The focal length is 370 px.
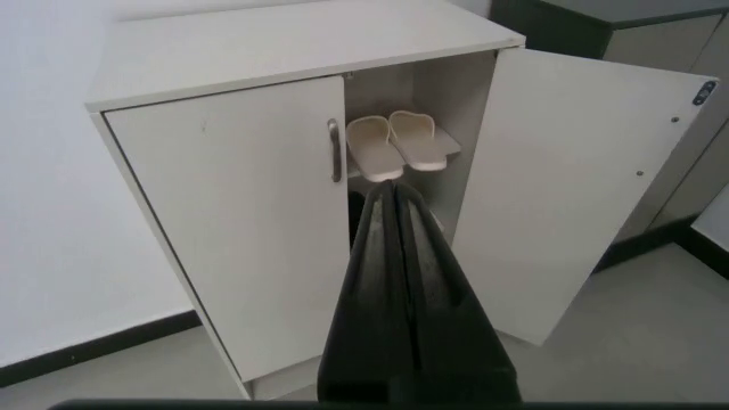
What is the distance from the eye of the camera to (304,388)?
1004 millimetres

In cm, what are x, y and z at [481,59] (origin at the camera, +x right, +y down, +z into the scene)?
(19.7, -24.7, 61.7)

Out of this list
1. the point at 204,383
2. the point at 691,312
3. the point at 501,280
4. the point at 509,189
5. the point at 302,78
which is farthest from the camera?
the point at 691,312

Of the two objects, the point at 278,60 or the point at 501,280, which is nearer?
the point at 278,60

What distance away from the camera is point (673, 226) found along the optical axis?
132.0 centimetres

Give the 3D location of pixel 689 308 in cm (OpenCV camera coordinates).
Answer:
(108.8, 32.9, 122.9)

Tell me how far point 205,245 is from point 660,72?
0.671 m

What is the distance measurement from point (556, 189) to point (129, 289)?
3.399ft

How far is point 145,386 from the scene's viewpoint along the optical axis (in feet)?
3.345

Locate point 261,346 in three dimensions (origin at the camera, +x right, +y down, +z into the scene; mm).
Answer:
(-216, 295, 799)

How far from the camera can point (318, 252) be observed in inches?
26.18

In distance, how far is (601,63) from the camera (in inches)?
20.02

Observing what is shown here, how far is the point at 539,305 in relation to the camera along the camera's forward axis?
85.3cm

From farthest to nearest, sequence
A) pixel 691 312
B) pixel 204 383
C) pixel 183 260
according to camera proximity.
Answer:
1. pixel 691 312
2. pixel 204 383
3. pixel 183 260

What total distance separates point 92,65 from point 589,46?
86.1cm

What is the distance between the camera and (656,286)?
1283 mm

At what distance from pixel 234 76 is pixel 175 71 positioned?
0.242 ft

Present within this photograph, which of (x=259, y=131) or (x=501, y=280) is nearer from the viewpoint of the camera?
(x=259, y=131)

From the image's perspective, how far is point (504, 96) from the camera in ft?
1.961

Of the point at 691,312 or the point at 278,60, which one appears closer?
the point at 278,60

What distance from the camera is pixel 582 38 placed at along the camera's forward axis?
2.166 ft

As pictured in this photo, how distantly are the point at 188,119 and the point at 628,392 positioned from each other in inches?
50.41

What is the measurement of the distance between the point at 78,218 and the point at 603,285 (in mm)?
1539
